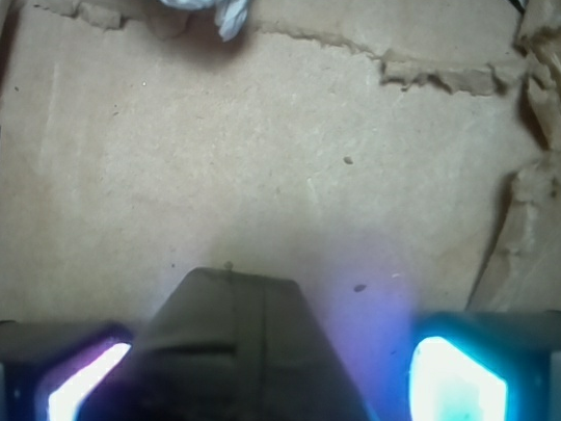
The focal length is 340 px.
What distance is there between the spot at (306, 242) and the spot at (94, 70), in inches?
About 2.2 inches apart.
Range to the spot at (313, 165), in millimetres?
I'd estimate 66 millimetres.
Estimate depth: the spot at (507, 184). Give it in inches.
Roughly 2.5 inches from the viewpoint.
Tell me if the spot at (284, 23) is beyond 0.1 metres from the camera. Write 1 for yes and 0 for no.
0
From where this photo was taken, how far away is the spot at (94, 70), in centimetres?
About 6.7 centimetres.
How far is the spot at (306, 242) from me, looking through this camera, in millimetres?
Roughly 65 millimetres from the viewpoint.
